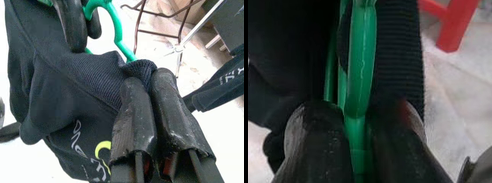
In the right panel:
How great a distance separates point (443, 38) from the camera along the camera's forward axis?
102.0 centimetres

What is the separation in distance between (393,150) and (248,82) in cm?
12.5

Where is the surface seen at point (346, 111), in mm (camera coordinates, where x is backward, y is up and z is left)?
(-82, -5, 6)

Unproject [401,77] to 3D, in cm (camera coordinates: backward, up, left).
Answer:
(-11.1, 0.4, -0.9)

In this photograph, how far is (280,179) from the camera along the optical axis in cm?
6.3

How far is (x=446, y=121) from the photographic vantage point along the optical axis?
0.924m

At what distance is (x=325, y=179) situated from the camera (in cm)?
6.1

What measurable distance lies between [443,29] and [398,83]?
924 mm

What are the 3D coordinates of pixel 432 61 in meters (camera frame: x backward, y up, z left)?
(-1.004, 0.081, -0.168)

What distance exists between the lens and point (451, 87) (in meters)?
0.974

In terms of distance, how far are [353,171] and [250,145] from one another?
79.6 cm

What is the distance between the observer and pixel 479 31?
1079 millimetres

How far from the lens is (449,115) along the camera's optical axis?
3.065 ft

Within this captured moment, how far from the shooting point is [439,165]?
6.9 cm

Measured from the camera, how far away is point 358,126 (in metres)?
0.080
